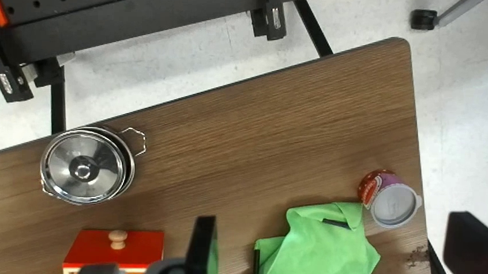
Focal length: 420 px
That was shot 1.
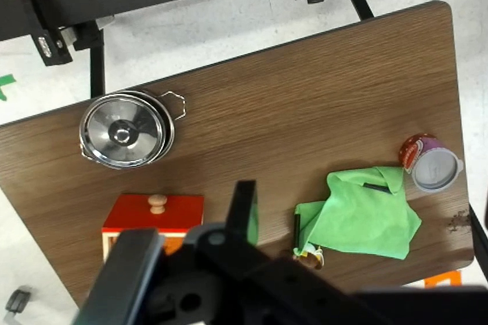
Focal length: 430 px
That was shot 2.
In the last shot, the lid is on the left.
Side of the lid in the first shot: left.
